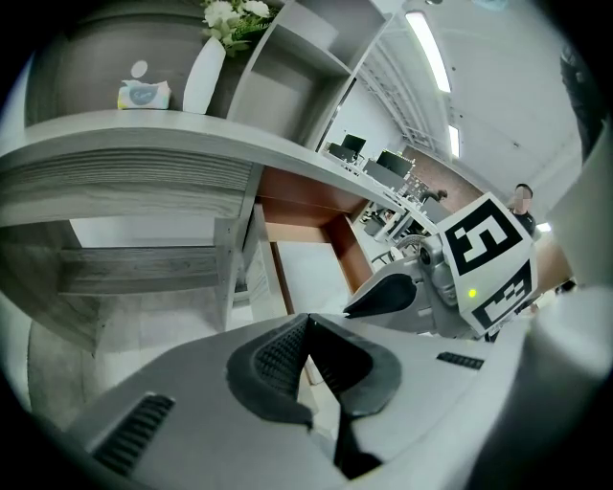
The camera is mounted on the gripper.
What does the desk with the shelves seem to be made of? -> It seems to be made of grey wood or a wood-look board.
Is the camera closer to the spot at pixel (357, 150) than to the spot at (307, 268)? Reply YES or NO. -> NO.
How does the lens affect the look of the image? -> Strong fisheye distortion with dark corners
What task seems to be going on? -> Possibly opening or closing a drawer
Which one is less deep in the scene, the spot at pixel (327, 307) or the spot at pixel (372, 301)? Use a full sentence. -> In this photo, of the spot at pixel (327, 307) and the spot at pixel (372, 301), the one closer to the camera is the spot at pixel (372, 301).
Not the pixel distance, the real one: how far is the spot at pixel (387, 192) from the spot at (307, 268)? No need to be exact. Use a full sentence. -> Measured in 3D, the distance from the spot at pixel (387, 192) to the spot at (307, 268) is 93 inches.
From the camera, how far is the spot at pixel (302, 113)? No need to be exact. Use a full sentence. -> Looking through the camera, the spot at pixel (302, 113) is about 15 inches away.
